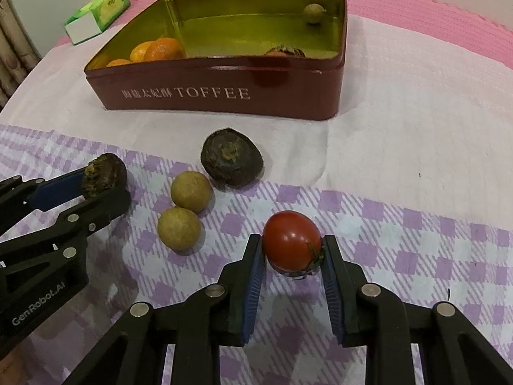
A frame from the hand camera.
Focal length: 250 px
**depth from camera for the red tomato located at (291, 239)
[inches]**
4.2 in

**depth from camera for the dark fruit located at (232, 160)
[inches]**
5.5 in

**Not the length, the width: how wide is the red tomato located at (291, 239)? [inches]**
1.0 in

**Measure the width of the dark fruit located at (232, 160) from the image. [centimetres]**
3.7 cm

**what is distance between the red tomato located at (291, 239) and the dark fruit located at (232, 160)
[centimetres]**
5.9 cm

